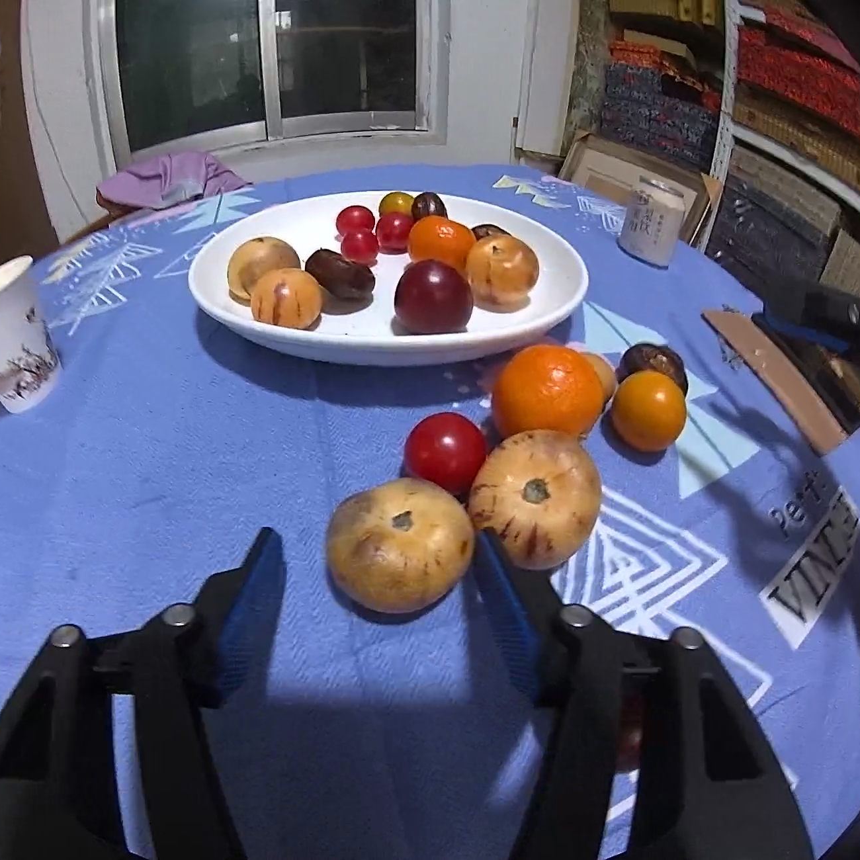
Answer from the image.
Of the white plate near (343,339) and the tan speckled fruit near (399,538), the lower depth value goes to the tan speckled fruit.
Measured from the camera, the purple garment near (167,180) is 78 cm away.
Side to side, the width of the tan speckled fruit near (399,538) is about 4 cm.
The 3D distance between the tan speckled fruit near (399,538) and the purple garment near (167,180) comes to 110 cm.
